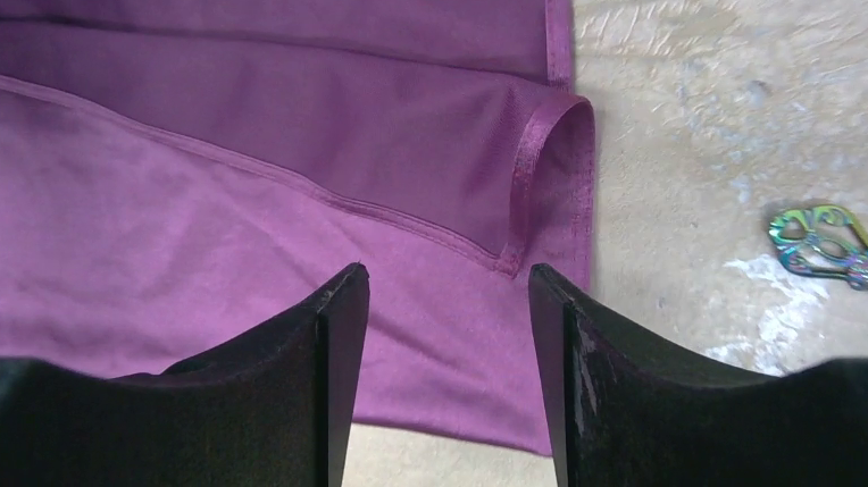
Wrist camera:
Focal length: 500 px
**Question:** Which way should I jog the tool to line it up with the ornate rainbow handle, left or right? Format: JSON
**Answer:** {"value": "right"}

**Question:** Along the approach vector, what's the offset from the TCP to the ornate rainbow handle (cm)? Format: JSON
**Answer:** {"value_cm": 0.9}

